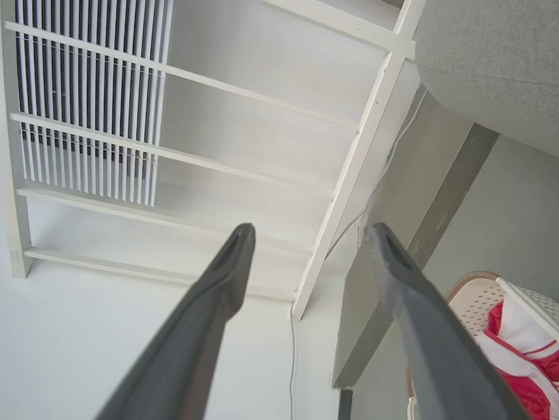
**Question:** I'd like the distance from the camera to the surface at <459, 133>.
(a) 61 cm (b) 133 cm
**Answer:** a

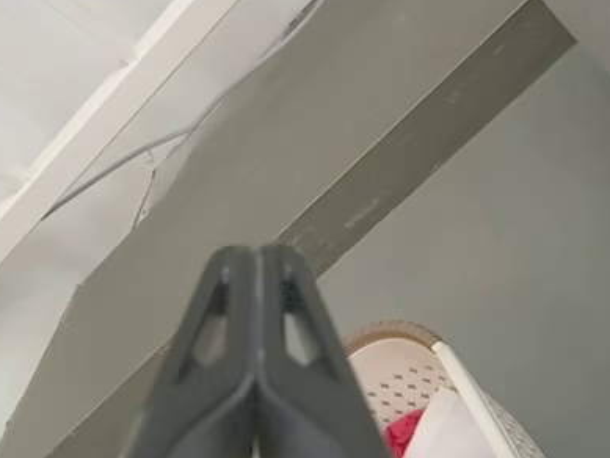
**Question:** I'd like the distance from the camera to the surface at <511, 347>.
(a) 33 cm (b) 61 cm
**Answer:** b

